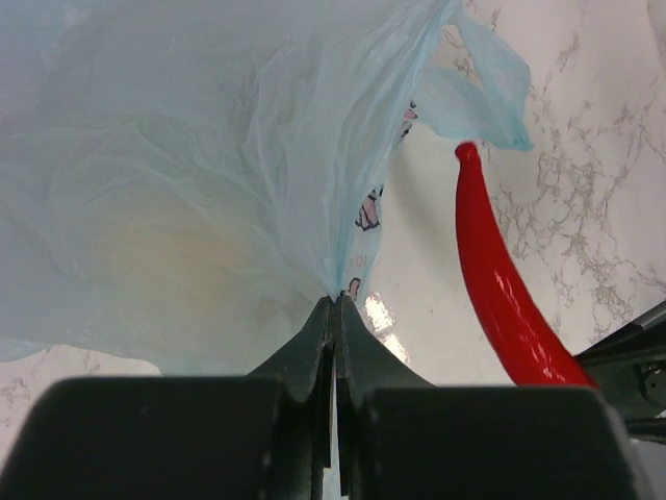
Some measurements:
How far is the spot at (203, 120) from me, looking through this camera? about 310 millimeters
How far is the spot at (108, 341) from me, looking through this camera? about 307 millimeters
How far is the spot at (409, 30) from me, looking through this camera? about 343 millimeters
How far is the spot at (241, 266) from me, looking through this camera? about 325 millimeters
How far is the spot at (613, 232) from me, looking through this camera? about 432 millimeters
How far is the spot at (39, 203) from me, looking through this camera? about 286 millimeters
